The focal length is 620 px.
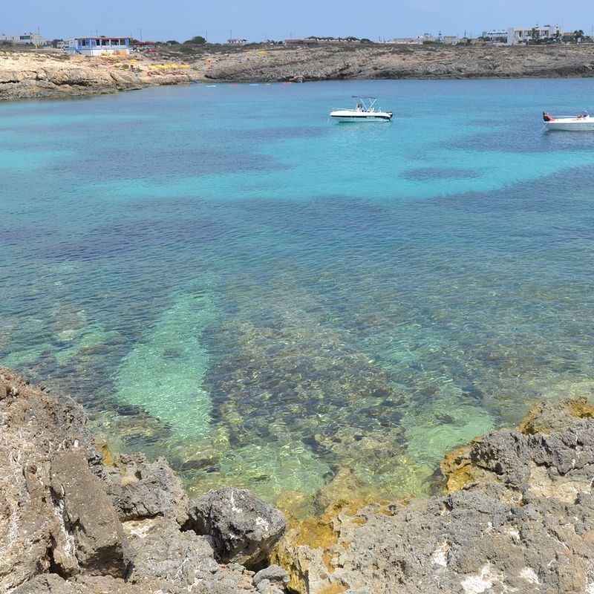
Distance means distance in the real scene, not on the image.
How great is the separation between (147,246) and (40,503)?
17862 mm

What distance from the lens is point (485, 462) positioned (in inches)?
400

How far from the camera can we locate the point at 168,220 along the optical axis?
27.4 m

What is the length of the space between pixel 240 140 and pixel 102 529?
44.8 m

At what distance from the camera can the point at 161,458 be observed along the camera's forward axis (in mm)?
10656

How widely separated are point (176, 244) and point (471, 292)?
11.4m

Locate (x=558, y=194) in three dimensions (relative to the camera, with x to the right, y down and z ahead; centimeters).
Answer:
(1262, -496, 2991)

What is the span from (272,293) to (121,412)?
270 inches

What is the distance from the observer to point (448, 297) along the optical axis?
1830cm

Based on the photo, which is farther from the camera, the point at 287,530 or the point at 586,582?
the point at 287,530

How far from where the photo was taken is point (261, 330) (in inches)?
650

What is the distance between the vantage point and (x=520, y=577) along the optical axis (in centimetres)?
729

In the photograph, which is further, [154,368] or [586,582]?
[154,368]

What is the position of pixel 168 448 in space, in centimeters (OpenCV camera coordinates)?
(-253, 298, 1217)

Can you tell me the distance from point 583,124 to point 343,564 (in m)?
49.1

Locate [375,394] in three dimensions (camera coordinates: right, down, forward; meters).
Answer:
(1.73, 2.15, 13.66)

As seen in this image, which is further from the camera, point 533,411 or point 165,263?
point 165,263

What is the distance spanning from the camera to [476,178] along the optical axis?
34.0 metres

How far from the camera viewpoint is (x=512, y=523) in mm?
8094

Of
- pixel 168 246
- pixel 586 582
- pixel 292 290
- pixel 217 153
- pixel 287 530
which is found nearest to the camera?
pixel 586 582

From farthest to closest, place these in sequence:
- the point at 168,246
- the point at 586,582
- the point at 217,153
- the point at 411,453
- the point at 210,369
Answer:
the point at 217,153 → the point at 168,246 → the point at 210,369 → the point at 411,453 → the point at 586,582

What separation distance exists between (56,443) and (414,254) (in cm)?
1642

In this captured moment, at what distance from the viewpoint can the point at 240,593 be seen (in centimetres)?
722
